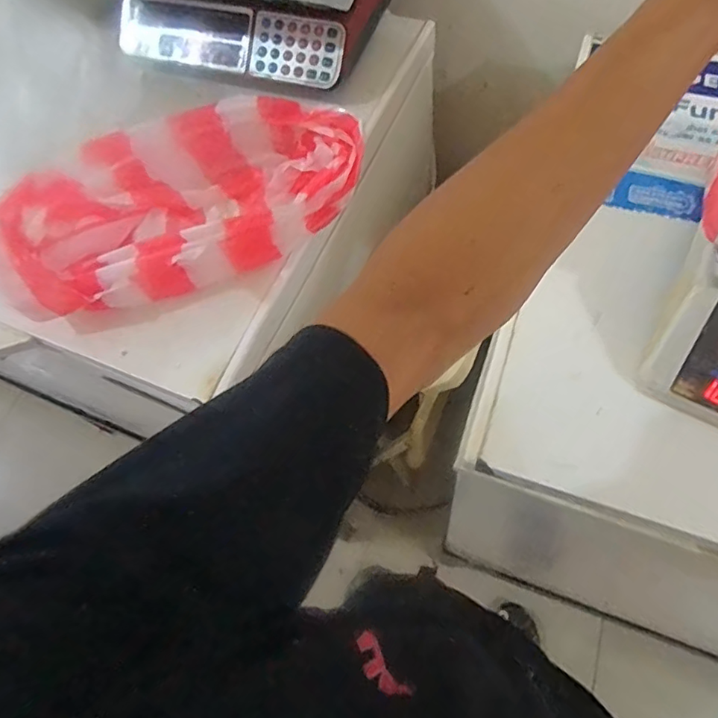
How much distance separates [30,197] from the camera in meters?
0.63

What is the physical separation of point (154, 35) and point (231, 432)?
72.5cm

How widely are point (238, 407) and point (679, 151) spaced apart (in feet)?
2.04

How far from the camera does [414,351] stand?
0.29 metres

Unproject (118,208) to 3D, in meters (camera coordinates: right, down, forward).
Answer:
(-0.289, -0.184, 0.653)

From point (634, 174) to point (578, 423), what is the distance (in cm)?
31.6

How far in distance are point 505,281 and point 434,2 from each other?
70.6cm

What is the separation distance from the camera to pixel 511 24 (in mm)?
741

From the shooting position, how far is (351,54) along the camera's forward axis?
0.70 m

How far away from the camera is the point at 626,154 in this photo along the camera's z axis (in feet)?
0.88

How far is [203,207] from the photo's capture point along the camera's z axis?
0.67 meters

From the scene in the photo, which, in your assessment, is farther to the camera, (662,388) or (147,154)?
(147,154)

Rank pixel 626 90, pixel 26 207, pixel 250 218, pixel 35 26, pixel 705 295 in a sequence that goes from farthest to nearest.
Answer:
pixel 35 26
pixel 26 207
pixel 250 218
pixel 705 295
pixel 626 90

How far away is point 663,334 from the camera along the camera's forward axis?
49.2cm

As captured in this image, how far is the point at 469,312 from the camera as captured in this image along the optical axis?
0.29m

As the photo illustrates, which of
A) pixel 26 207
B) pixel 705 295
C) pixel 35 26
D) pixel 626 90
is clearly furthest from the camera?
pixel 35 26

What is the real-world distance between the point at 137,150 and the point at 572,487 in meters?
0.61

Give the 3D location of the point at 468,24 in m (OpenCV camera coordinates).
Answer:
(0.168, -0.513, 0.771)

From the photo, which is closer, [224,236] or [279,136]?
[224,236]

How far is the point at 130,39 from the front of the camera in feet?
2.47

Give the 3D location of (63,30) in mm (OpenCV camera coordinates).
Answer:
(-453, -507, 810)

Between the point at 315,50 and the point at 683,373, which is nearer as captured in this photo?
the point at 683,373

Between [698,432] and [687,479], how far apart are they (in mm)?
47
